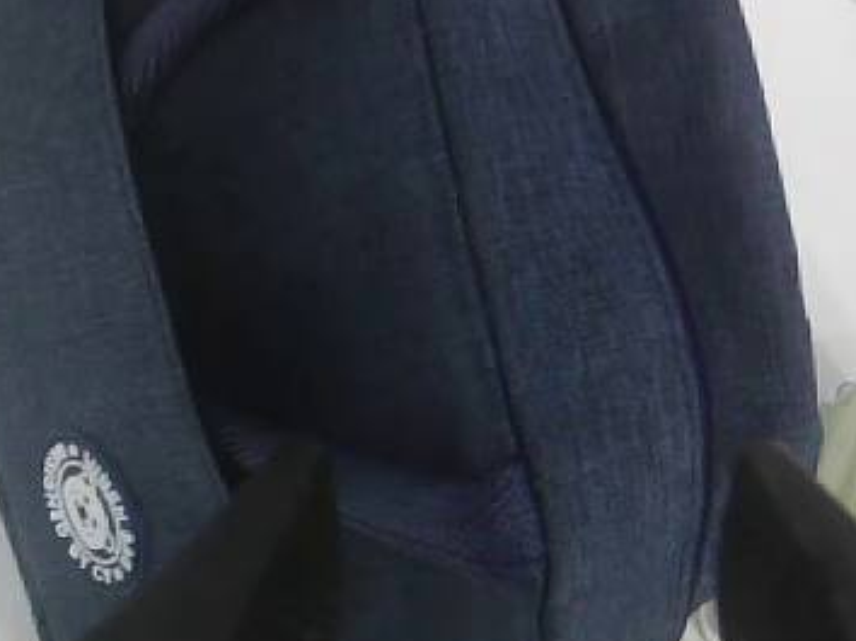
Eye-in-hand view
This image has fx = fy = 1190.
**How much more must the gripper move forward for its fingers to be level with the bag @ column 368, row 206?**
90 millimeters

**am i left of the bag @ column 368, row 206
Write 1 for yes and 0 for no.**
0

